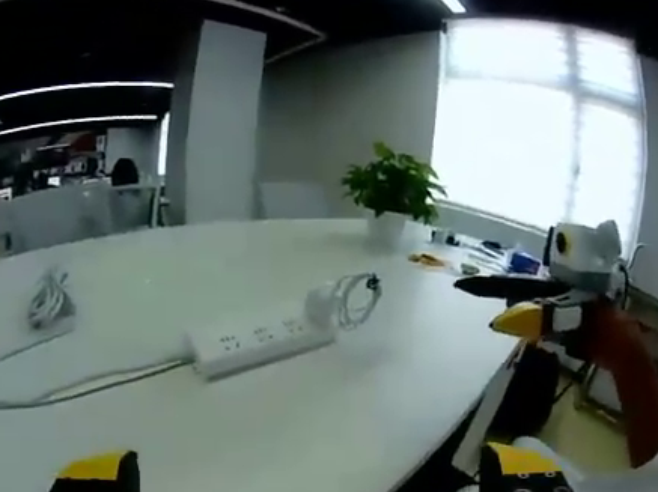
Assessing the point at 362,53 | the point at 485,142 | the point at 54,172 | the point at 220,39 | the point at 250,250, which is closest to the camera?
the point at 250,250

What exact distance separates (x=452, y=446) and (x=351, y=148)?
3012 millimetres

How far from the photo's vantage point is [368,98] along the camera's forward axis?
285.1 cm

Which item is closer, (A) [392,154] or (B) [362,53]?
(A) [392,154]

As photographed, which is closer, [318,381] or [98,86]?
[318,381]

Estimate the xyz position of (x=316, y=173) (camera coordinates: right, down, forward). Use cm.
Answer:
(-12.0, -78.6, 340.0)

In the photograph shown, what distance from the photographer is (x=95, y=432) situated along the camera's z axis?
195mm

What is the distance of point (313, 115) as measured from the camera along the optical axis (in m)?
3.353

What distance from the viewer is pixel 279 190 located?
1757mm

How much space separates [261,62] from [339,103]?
2.977ft

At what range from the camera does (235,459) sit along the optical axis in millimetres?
210

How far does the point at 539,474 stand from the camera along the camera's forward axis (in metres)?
0.062

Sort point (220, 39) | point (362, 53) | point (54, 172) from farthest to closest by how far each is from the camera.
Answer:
point (54, 172), point (362, 53), point (220, 39)

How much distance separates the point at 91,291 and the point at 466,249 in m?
1.387

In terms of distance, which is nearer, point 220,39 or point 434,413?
point 434,413

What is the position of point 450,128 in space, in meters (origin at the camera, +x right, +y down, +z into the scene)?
(0.997, -0.993, 2.365)

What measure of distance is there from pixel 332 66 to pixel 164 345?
11.378 ft

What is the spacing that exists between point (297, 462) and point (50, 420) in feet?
0.832

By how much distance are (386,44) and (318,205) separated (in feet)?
6.459

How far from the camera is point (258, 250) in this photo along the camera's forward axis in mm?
890

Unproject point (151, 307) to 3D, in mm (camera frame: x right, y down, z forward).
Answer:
(-295, 94, 465)

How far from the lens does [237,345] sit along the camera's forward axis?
0.350 meters

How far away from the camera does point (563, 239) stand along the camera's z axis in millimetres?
276
